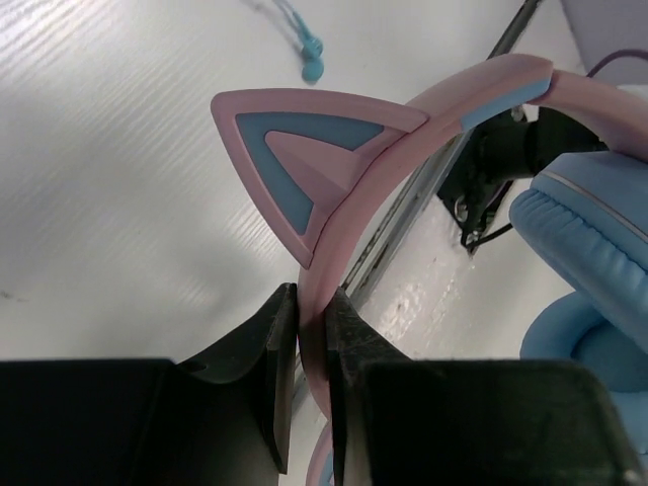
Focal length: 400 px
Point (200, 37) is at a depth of 276 mm.
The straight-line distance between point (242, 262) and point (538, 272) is 479 mm.
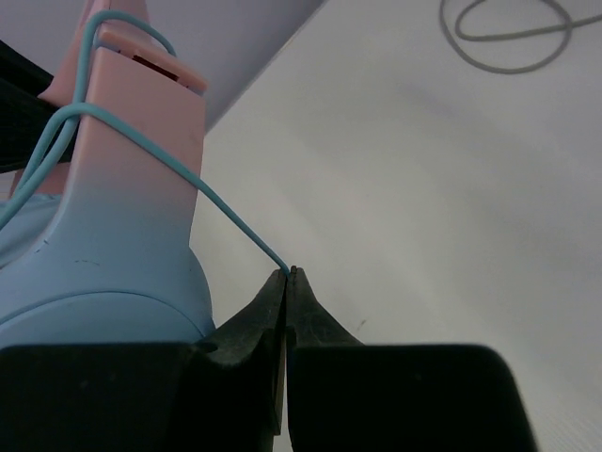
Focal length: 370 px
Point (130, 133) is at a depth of 109 mm.
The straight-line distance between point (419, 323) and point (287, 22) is 561 mm.
